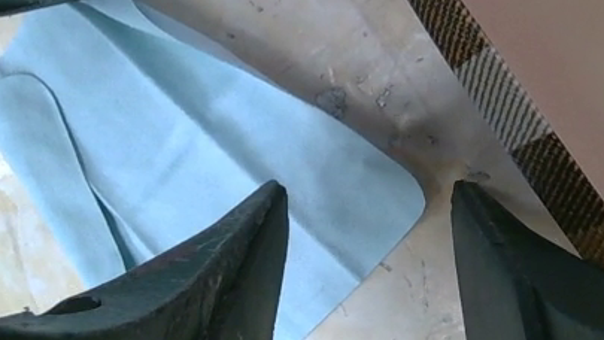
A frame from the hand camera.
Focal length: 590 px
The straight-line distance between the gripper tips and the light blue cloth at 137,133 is 8 cm.
